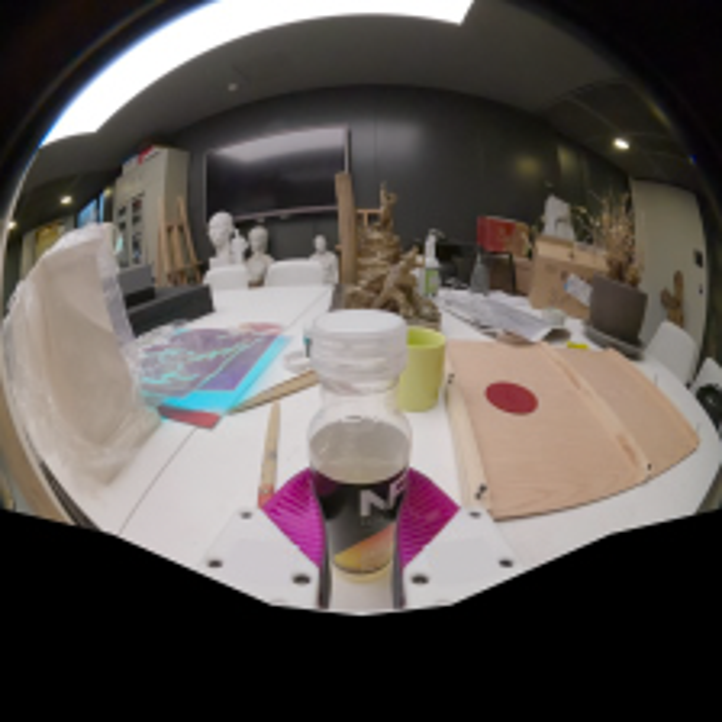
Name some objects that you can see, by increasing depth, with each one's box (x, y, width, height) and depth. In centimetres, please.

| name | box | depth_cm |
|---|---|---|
| wooden paintbrush | [258, 400, 22, 106] | 27.6 |
| yellow-green mug | [396, 326, 49, 87] | 35.9 |
| brown driftwood sculpture | [345, 248, 97, 78] | 63.2 |
| cardboard box | [529, 235, 77, 84] | 81.8 |
| white chair | [264, 261, 58, 26] | 161.6 |
| white chair | [203, 264, 45, 26] | 174.9 |
| cardboard box | [477, 216, 52, 42] | 190.9 |
| black television screen | [206, 126, 142, 93] | 211.4 |
| white plaster bust | [210, 213, 25, 51] | 212.6 |
| wooden easel | [158, 197, 42, 90] | 227.8 |
| white plaster bust | [248, 226, 26, 58] | 236.6 |

